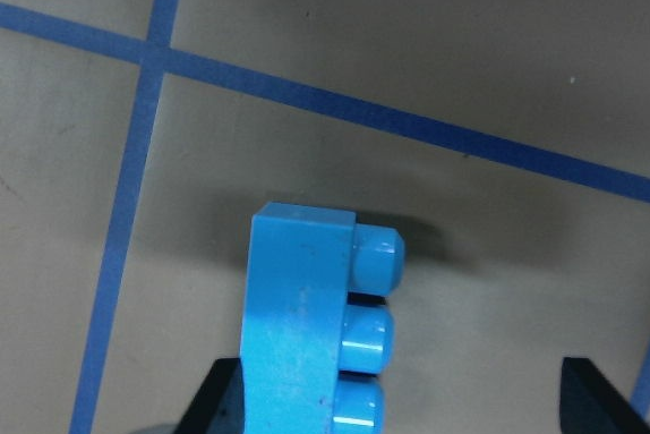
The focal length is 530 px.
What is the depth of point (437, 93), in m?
0.212
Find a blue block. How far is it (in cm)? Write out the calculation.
Pixel: (313, 256)
Opposite edges: (243, 324), (391, 339)
Size in pixels = √((391 - 243)² + (339 - 324)²) = 149 px
Physical size ≈ 5.7 cm
Distance = focal length · physical size / size in pixels = 530 · 5.7 / 149 = 20.3 cm
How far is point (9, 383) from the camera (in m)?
0.232
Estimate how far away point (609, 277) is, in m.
0.221
